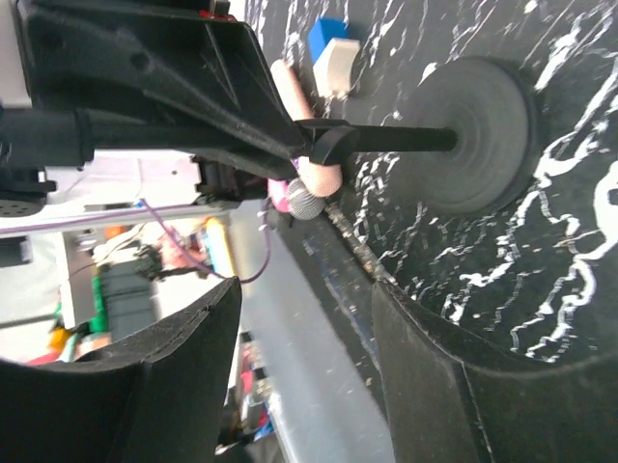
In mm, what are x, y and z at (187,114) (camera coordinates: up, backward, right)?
(59, -183, -59)

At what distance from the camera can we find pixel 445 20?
293mm

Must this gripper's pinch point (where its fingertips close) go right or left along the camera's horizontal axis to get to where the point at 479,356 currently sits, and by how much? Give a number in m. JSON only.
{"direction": "right", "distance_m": 0.034}

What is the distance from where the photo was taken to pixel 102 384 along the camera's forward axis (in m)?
0.049

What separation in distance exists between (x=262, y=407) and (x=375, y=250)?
0.721 meters

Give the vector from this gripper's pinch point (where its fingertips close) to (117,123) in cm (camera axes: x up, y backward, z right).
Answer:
(6.6, -0.6, -7.8)

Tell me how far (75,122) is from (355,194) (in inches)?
13.01

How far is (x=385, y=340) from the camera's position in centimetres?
11.7

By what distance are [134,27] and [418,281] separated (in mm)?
298

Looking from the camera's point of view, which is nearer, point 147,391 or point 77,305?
point 147,391

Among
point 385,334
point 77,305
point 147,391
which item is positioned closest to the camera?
point 147,391

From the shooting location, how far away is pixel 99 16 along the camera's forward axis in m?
0.157

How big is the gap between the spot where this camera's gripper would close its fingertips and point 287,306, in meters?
0.552

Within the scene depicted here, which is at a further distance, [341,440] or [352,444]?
[341,440]

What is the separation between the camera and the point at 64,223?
0.822 meters

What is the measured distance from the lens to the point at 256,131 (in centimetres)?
17.6

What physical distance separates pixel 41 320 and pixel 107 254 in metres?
2.003

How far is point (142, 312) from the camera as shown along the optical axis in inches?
106.84

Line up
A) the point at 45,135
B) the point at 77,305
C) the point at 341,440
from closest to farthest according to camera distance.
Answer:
the point at 45,135
the point at 341,440
the point at 77,305

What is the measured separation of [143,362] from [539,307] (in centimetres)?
26.3

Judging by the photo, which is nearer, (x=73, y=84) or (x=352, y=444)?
(x=73, y=84)

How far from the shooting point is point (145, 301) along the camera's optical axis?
8.894 feet

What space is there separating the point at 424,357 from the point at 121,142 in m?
0.143

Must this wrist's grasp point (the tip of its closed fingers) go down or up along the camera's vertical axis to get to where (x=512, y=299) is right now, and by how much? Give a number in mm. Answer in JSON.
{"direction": "down", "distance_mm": 27}

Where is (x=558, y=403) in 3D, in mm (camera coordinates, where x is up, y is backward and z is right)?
(-19, -42, 28)

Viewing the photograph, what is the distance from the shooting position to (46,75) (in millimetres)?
159

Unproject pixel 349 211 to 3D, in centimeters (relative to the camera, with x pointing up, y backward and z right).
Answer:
(2.9, -45.8, 4.8)
